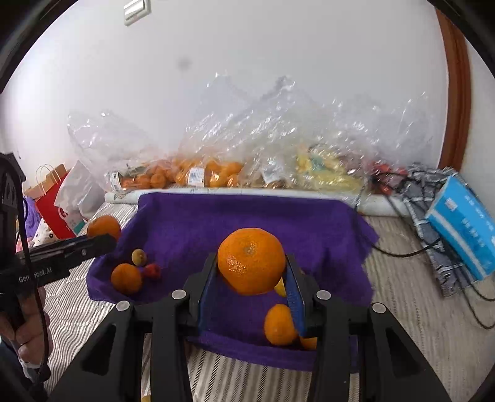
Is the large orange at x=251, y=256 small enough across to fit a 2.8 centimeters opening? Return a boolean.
False
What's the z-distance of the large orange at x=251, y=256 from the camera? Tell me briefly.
I'd say 10.0 centimeters.
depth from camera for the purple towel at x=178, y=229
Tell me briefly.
Close to 29.4 centimeters.
